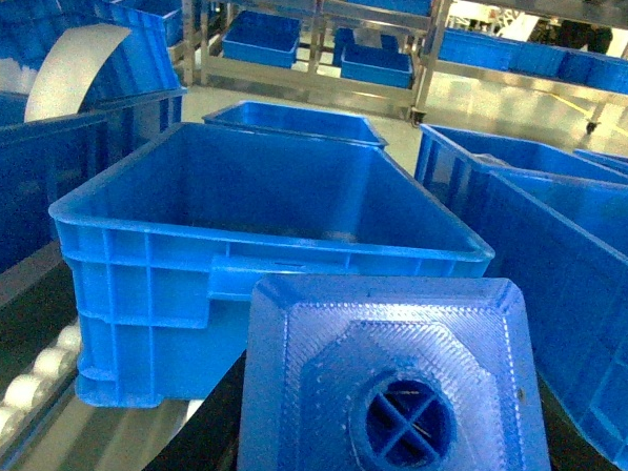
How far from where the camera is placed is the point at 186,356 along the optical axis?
0.324 metres

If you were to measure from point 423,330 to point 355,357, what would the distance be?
1.1 centimetres

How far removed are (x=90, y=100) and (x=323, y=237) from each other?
1.383 ft

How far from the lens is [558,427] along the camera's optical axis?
0.061 metres

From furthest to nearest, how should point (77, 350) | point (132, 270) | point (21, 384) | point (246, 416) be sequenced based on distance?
1. point (77, 350)
2. point (21, 384)
3. point (132, 270)
4. point (246, 416)

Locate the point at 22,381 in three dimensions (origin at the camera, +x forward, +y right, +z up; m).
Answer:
(0.356, -0.241, -0.121)

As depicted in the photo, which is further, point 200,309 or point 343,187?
point 343,187

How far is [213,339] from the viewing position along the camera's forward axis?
0.318 m

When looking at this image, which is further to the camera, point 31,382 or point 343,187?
point 343,187

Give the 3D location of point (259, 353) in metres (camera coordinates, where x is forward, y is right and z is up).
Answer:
(0.064, -0.008, -0.018)

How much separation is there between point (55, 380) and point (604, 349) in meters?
0.482

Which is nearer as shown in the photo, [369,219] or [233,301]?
[233,301]

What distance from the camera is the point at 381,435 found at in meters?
0.059

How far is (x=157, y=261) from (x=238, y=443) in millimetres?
242

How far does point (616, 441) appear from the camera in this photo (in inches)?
13.06

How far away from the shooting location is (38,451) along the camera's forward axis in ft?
1.064

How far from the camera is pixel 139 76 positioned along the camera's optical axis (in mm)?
823

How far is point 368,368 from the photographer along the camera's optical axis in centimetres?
6.1

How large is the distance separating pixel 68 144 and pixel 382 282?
0.624 m

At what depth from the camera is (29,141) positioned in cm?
49.3

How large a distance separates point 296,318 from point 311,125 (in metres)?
1.073

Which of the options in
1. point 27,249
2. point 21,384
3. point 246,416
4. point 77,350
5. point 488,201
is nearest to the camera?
point 246,416

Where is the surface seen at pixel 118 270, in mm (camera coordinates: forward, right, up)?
(289, -131, -24)
